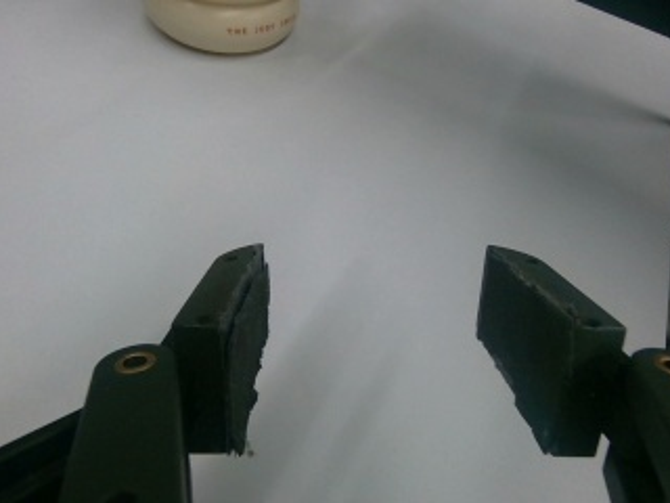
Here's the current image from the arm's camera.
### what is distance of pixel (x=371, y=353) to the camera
Looks like 19.2 cm.

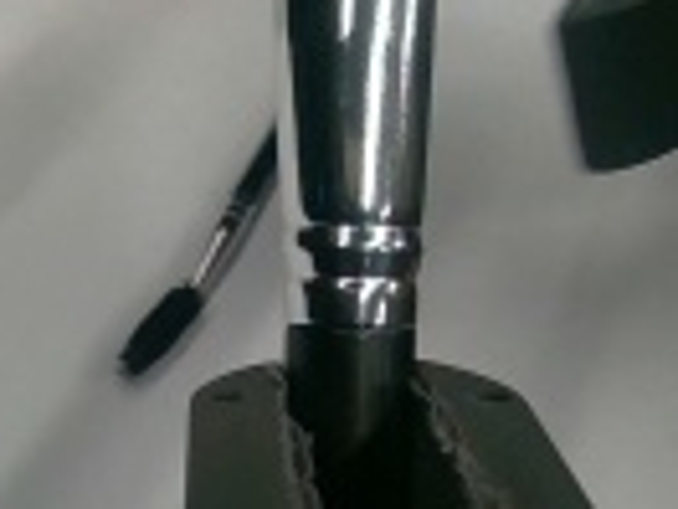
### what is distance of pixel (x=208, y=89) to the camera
Looks like 27.6 cm.

